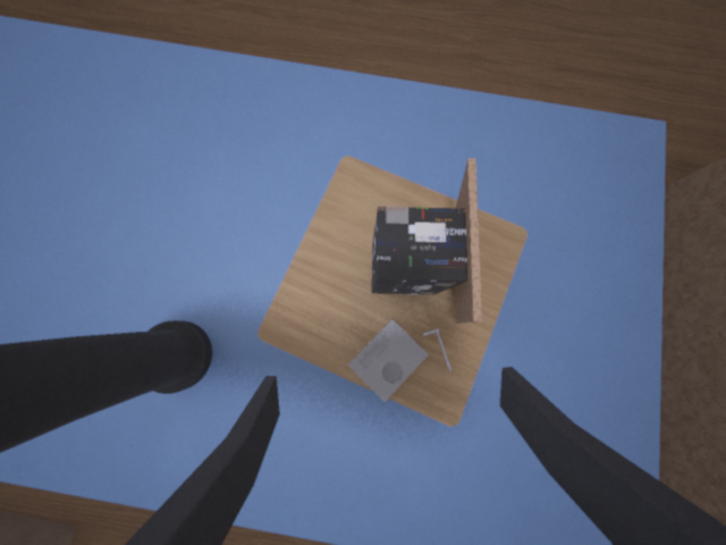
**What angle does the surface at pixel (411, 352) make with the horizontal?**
0 deg

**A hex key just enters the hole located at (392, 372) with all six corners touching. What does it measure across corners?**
0.026 m

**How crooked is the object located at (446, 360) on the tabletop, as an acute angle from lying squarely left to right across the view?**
73 deg

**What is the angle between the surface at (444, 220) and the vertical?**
90 deg

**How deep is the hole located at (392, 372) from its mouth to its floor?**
0.007 m

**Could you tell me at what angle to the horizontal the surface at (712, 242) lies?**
90 deg

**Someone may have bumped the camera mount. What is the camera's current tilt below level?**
81 deg

